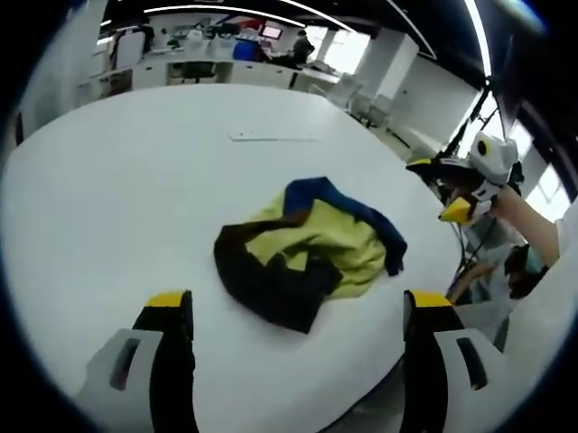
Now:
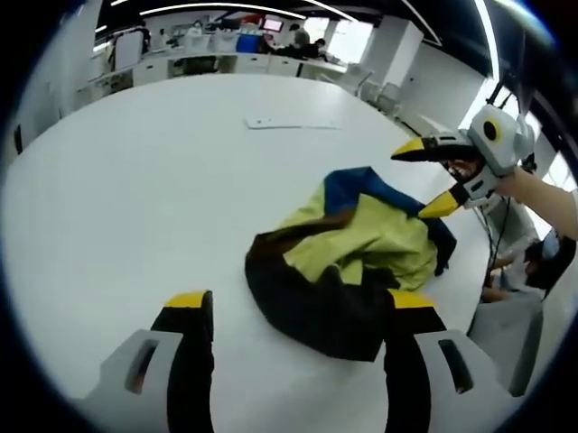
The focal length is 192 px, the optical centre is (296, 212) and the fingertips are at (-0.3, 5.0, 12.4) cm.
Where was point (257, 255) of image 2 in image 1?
[223, 242]
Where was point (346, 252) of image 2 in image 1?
[291, 243]
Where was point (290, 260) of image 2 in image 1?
[250, 248]
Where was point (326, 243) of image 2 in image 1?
[279, 236]
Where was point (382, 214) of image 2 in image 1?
[332, 216]
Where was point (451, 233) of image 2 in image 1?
[401, 236]
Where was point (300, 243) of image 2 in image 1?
[259, 235]
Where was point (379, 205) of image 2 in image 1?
[330, 209]
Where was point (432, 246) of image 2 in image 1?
[377, 246]
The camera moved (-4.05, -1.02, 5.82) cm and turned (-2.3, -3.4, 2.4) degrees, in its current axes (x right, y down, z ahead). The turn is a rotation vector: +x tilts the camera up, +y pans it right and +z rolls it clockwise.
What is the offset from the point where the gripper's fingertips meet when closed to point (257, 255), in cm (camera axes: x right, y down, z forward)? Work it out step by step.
In image 1: (223, 242)
Lens distortion: too large to triangulate
Depth by eye ≈ 18.1 cm
Right of the camera ≈ -3.9 cm
Down from the camera ≈ 4.2 cm
Offset = (right, down, depth) - fingertips = (-3.9, 4.2, 18.1) - (-0.3, 5.0, 12.4) = (-3.6, -0.8, 5.7) cm
Would the fingertips close on that exact spot? no
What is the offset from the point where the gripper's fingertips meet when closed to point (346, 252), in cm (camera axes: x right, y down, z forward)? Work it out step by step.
In image 1: (291, 243)
Lens distortion: small
Without the rotation = (291, 243) rotated by (2.3, 3.4, -2.4) degrees = (304, 235)
Parallax in x = 304 - 346 = -42 px
Pixels from centre = 304 - 296 = 8 px
Depth = (focal length * move right - pixels from centre * move ahead) / parallax = (192 * (-4.05) - 8 * 5.82) / (-42) = (-777.6 - 46.56) / (-42) = -824.16 / (-42) = 19.6 cm
Right of the camera ≈ 5.3 cm
Down from the camera ≈ 4.2 cm
Offset = (right, down, depth) - fingertips = (5.3, 4.2, 19.6) - (-0.3, 5.0, 12.4) = (5.6, -0.8, 7.2) cm
Would the fingertips close on that exact spot? no
